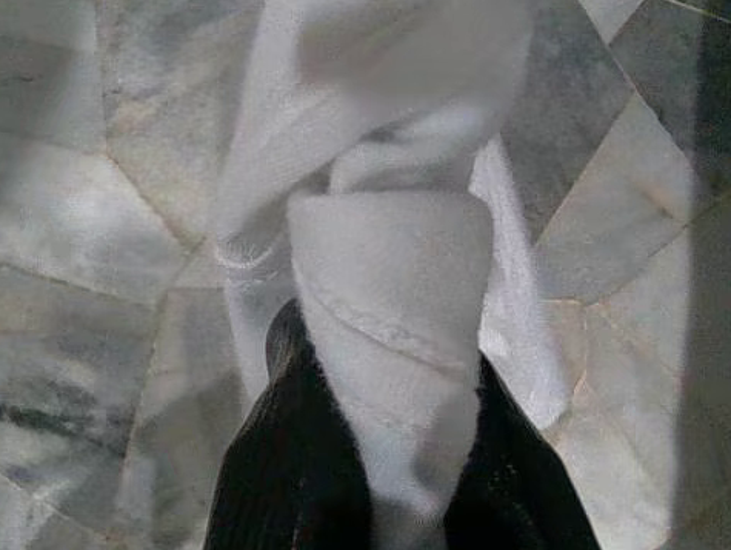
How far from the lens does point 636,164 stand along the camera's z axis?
0.757m

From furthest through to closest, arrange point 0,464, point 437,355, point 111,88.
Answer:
point 111,88 → point 0,464 → point 437,355

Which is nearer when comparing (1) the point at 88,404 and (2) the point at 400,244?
(2) the point at 400,244

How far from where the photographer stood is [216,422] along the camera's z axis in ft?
2.052

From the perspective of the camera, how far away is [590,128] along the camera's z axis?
76.1 centimetres

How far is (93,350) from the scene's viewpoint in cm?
62.6

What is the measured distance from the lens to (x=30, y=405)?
0.603 m

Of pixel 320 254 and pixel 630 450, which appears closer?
pixel 320 254

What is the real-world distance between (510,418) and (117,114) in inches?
28.65

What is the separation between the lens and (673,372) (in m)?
0.703

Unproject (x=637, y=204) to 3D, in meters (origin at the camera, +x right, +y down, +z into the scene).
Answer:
(0.313, -0.081, 0.745)

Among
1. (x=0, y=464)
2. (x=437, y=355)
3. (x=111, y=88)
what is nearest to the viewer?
(x=437, y=355)

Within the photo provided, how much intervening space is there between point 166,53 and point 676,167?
616 mm

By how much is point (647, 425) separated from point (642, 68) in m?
0.429

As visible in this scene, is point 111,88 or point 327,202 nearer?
point 327,202

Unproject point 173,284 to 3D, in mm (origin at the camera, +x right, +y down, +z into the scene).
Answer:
(-209, 10, 656)

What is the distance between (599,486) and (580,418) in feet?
0.239

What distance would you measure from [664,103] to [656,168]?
0.284ft

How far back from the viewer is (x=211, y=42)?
2.406 feet

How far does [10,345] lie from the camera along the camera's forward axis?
61.6 cm

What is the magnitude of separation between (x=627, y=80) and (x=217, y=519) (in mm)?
838

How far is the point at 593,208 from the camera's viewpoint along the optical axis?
0.737 meters

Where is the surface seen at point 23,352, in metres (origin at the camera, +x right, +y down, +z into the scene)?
(-0.358, 0.080, 0.616)
